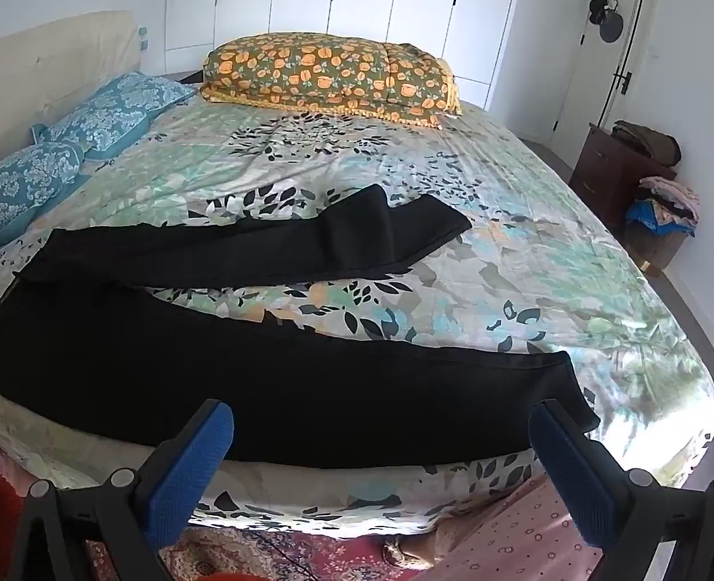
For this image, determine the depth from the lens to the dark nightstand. 152.1 cm
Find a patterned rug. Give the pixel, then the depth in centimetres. (283, 564), 53.4 cm
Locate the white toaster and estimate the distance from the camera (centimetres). I don't see a white toaster.
